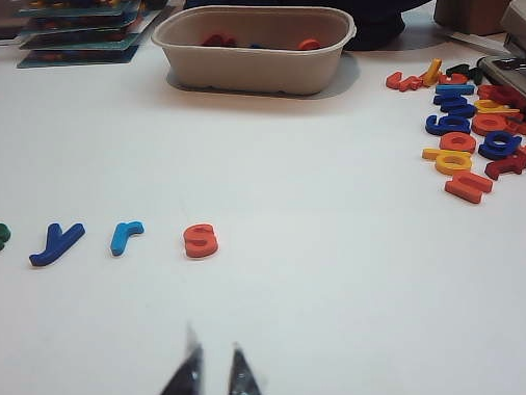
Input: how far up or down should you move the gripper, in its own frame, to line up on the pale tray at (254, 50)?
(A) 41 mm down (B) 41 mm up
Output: A
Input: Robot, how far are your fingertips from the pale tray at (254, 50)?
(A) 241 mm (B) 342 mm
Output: B
